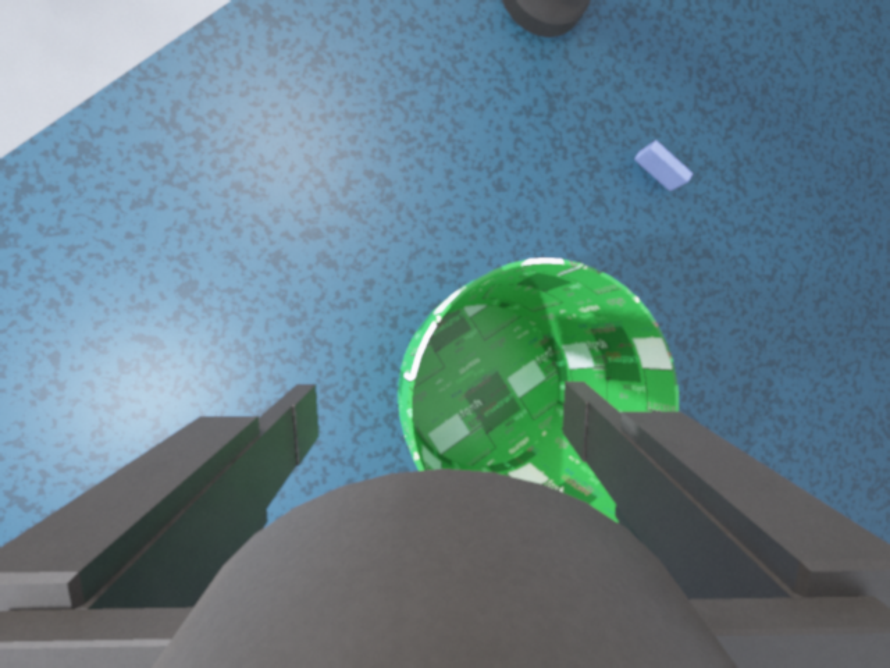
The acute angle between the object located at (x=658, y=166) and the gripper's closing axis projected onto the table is 36°.
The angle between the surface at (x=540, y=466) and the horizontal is 80°.
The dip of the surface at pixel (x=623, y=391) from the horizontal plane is 87°.
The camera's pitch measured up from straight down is 13°.
